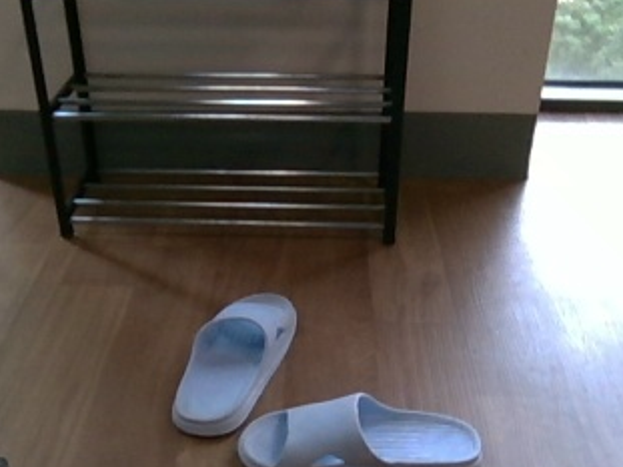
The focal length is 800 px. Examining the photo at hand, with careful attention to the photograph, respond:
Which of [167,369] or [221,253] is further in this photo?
[221,253]

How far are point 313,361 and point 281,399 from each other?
0.080m

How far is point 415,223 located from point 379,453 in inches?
22.26

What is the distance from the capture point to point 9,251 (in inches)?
46.70

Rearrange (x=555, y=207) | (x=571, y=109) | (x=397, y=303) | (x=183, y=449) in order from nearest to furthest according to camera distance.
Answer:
1. (x=183, y=449)
2. (x=397, y=303)
3. (x=555, y=207)
4. (x=571, y=109)

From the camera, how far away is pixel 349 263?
1.168m

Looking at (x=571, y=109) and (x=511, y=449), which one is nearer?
(x=511, y=449)

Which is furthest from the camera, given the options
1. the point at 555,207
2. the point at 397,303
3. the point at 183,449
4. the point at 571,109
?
the point at 571,109

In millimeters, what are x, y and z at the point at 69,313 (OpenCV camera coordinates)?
(-320, 106, 1037)

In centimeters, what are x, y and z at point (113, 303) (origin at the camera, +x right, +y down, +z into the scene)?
(-26.6, 9.5, 105.9)

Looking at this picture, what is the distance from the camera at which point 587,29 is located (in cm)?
171.0

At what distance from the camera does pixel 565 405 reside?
892 millimetres

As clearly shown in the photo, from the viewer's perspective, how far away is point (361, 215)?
1.305m

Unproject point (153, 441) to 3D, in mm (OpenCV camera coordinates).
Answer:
(-168, 222, 828)

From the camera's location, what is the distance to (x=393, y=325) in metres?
1.026

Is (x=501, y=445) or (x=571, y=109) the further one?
(x=571, y=109)

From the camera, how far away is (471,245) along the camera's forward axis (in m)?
1.221

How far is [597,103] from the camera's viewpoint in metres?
1.660

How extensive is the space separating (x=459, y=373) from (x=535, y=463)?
15.5 centimetres

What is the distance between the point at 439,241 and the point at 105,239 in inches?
20.11

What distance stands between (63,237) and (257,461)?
1.990 ft

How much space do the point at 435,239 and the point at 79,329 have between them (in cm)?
54.9

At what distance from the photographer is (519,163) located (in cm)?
139.7
